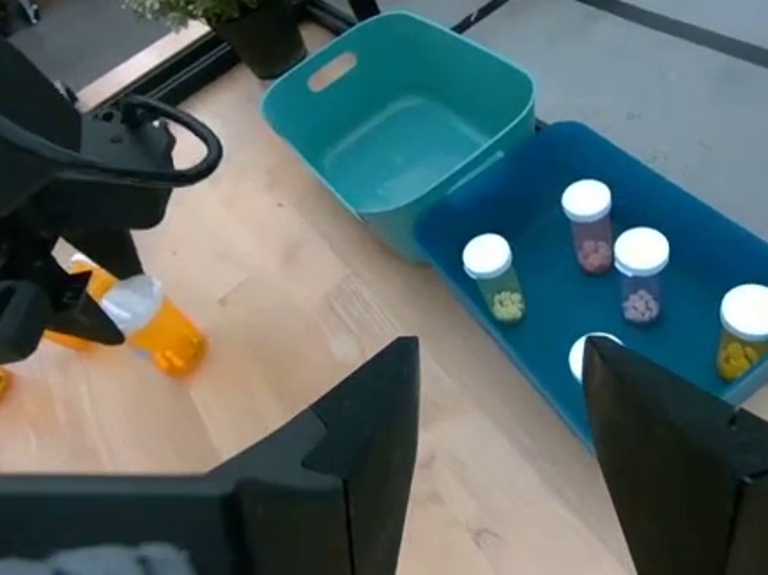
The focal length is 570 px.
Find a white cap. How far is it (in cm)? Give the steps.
Pixel: (641, 245)
Edge pixels: (614, 251), (668, 251)
Size in the image = 668 - 614 = 54 px
Actual size ≈ 2.5 cm
Depth = focal length * actual size / size in the image = 570 * 2.5 / 54 = 26.4 cm
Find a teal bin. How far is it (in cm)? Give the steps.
Pixel: (400, 108)
Edge pixels: (332, 189), (464, 37)
Size in the image = sqrt((464 - 332)^2 + (189 - 37)^2) = 201 px
Actual size ≈ 16.3 cm
Depth = focal length * actual size / size in the image = 570 * 16.3 / 201 = 46.2 cm
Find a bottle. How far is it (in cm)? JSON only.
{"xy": [487, 255], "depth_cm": 31.1}
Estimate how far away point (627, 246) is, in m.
0.287
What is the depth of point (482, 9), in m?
2.175
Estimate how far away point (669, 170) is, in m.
1.453
